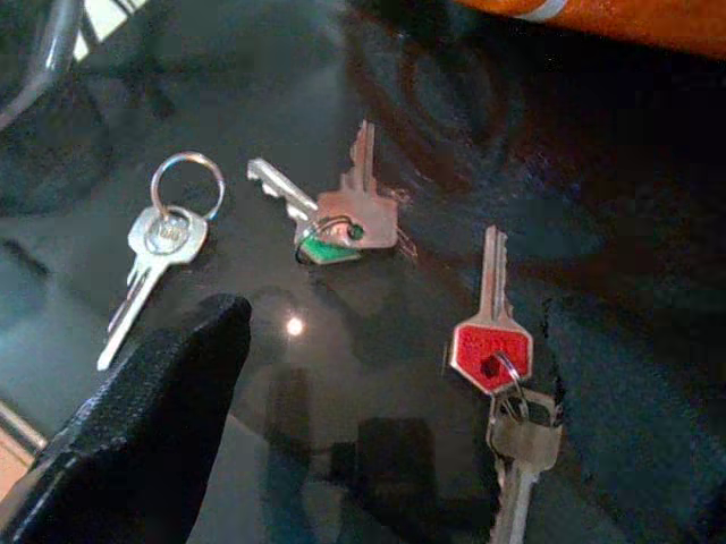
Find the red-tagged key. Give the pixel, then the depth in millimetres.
x=490, y=339, 122 millimetres
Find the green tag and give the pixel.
x=328, y=249
